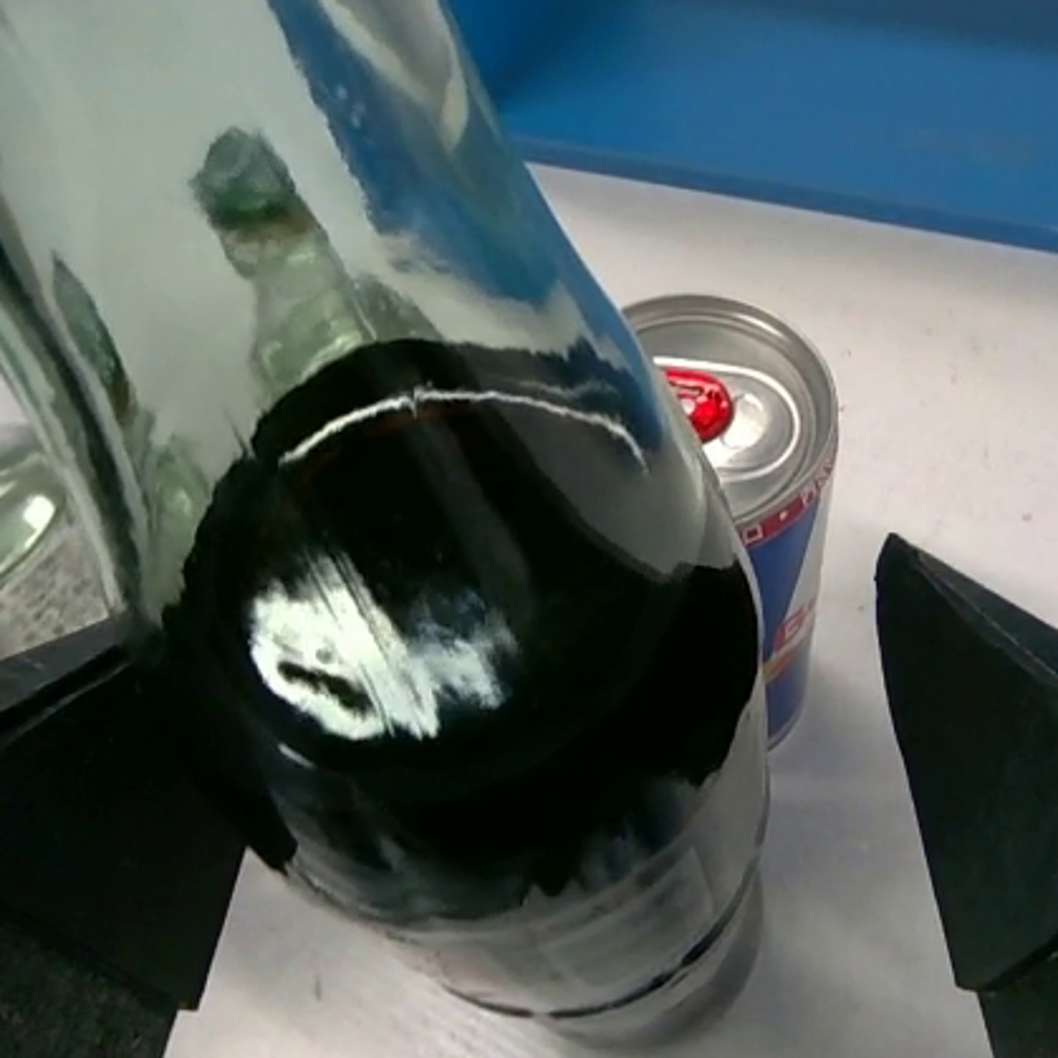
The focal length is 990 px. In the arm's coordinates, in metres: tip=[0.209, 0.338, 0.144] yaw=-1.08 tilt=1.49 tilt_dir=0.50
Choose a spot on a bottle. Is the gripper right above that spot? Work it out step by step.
Bottle: at (473, 680)
Spot straight below the gripper: (676, 815)
Gap right in the picture ≈ 0.003 m
Gap up in the picture ≈ -0.041 m, after correcting for the viewing angle (in raw pixels, the point is above the landing spot)
Picture right, in the arm's axes = (cos(yaw), sin(yaw)) = (cos(-1.08), sin(-1.08)) = (0.471, -0.882)
Picture up, in the arm's axes = (-sin(yaw), cos(yaw)) = (0.882, 0.471)
Move = gap right × picture right + gap up × picture up = 0.003 × (0.471, -0.882) + (-0.041) × (0.882, 0.471) = (-0.035, -0.022) m
New position = tip + move = (0.209, 0.338) + (-0.035, -0.022) = (0.174, 0.316) m
Length of the move = √((-0.035)² + (-0.022)²) = 0.041 m
Lined up (within 0.02 m)? 0.041 ≥ 0.02, so no
